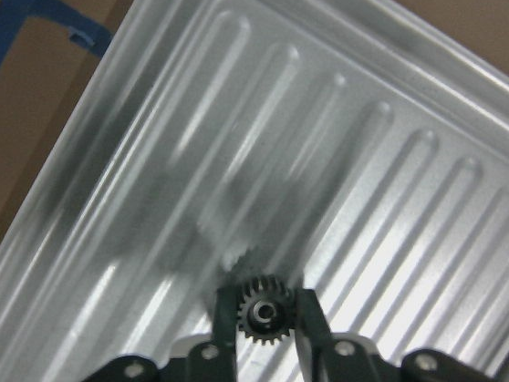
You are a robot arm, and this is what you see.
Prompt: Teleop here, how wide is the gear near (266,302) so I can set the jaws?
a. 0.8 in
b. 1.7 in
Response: a.

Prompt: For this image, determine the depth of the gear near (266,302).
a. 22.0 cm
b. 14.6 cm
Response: b.

